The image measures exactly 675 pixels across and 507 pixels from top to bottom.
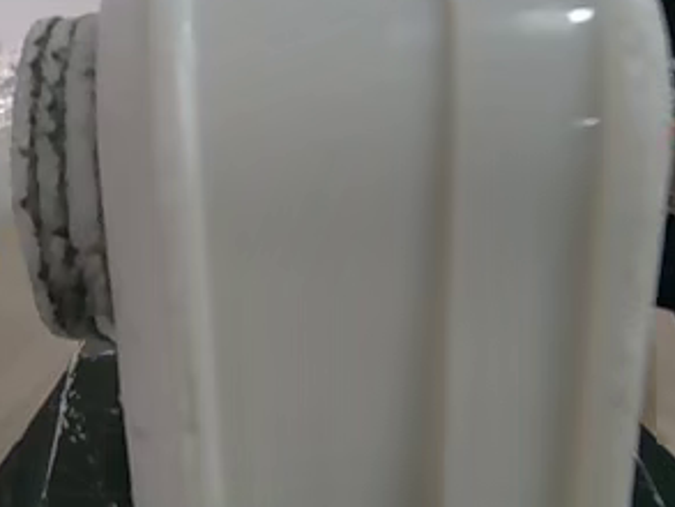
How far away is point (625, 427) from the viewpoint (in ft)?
0.207

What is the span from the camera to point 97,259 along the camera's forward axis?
61 millimetres

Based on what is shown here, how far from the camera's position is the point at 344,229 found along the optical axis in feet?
0.192

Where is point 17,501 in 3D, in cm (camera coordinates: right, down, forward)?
(-2.4, 1.8, 6.5)

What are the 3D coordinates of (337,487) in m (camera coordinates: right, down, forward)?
(0.000, 0.015, 0.059)

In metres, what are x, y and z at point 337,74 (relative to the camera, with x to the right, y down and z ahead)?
(0.000, -0.011, 0.058)

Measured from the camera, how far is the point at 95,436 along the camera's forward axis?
2.72 inches

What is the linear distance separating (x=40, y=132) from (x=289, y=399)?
26mm

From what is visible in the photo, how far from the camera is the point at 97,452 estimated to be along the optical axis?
6.8cm

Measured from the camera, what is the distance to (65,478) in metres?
0.066

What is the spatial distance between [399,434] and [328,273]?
0.012 metres

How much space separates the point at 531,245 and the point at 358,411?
0.61 inches

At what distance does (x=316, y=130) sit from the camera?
58mm

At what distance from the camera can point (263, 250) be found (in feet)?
0.189

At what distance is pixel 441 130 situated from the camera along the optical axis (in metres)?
0.059
